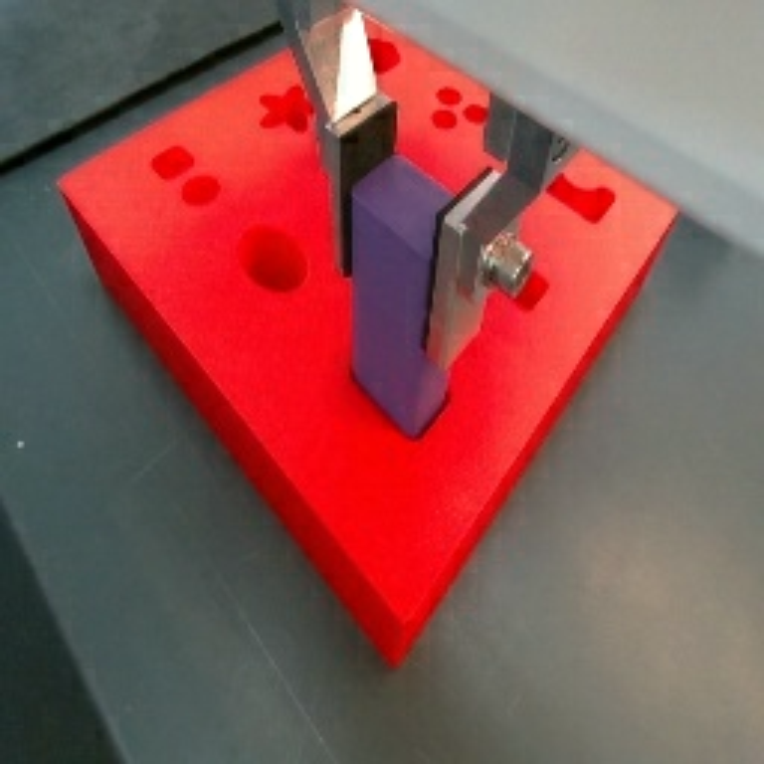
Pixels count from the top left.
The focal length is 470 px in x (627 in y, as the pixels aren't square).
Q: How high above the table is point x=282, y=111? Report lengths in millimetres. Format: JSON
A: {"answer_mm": 43}
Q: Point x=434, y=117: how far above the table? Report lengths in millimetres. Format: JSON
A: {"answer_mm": 48}
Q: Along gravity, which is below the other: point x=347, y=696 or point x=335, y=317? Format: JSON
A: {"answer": "point x=347, y=696"}
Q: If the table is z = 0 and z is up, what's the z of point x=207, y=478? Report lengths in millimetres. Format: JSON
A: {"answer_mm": 0}
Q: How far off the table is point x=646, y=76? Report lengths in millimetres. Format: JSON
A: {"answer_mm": 163}
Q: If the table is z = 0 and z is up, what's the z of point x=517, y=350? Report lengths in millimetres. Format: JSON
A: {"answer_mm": 49}
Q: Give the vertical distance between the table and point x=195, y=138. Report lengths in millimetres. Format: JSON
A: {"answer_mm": 49}
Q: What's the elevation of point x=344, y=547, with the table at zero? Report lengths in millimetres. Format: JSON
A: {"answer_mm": 48}
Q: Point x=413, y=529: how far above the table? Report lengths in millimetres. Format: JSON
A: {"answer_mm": 48}
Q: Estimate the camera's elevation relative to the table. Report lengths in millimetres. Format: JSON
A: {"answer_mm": 191}
